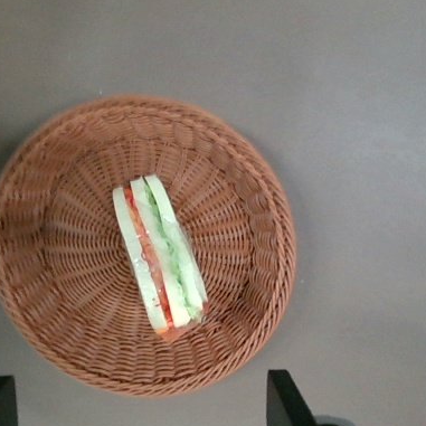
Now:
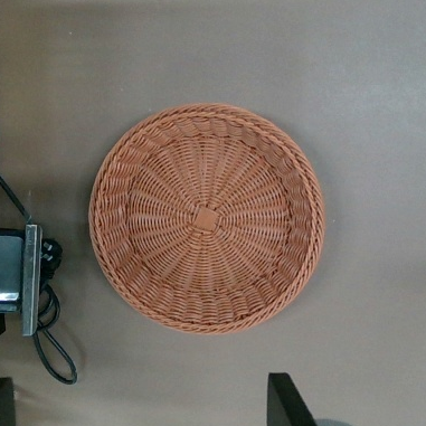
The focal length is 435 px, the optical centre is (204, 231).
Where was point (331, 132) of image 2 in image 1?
[323, 173]
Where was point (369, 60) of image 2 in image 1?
[388, 95]
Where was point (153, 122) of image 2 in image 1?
[98, 109]
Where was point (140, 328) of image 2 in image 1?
[37, 361]
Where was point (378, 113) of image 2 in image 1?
[384, 162]
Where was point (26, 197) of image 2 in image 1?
out of view
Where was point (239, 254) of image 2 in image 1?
hidden
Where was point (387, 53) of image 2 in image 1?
[412, 91]
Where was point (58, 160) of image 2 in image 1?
out of view
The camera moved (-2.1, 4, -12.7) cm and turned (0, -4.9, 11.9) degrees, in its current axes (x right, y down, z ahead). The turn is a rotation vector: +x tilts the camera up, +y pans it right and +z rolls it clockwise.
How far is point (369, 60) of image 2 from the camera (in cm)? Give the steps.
Match in image 1: (388, 95)
Lens distortion: small
With the camera's turn undone = (388, 95) rotated by (0, 4.9, -11.9) degrees = (399, 50)
Disparity in x = 399 − 369 = 30 px
Pixels from centre = 399 − 204 = 195 px
Depth = (focal length × move right − pixels from centre × move ahead) ÷ disparity = (435 × (-2.1) − 195 × (-12.7)) ÷ 30 = (-913.5 − (-2476.5)) ÷ 30 = 1563 ÷ 30 = 52.1 cm
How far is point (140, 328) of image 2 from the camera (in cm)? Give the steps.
Match in image 1: (37, 361)
Lens distortion: small
With the camera's turn undone = (37, 361) rotated by (0, 4.9, -11.9) degrees = (107, 385)
Disparity in y = 385 − 328 = 57 px
Pixels from centre = 385 − 231 = 154 px
Depth = (focal length × move down − pixels from centre × move ahead) ÷ disparity = (435 × 4 − 154 × (-12.7)) ÷ 57 = (1740 − (-1955.8)) ÷ 57 = 3695.8 ÷ 57 = 64.8 cm
